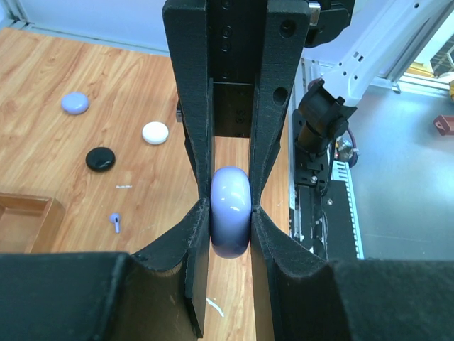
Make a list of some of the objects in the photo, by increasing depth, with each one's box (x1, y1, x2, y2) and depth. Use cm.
- brown wooden box: [0, 193, 65, 253]; 42.0 cm
- small purple spoon: [109, 213, 121, 234]; 43.5 cm
- black round object: [86, 147, 116, 172]; 48.2 cm
- white round object: [142, 121, 169, 145]; 53.2 cm
- lavender round object: [62, 92, 89, 115]; 54.2 cm

